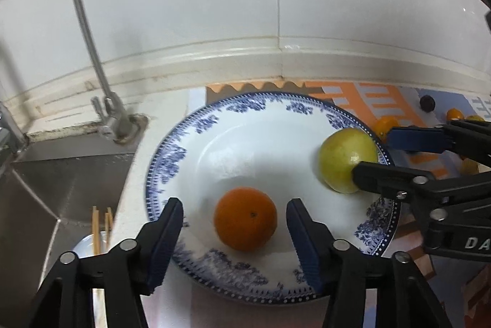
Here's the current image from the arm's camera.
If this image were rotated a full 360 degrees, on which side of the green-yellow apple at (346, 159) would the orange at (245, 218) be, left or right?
Left.
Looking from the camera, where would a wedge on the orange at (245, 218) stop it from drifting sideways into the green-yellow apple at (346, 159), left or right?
Right.
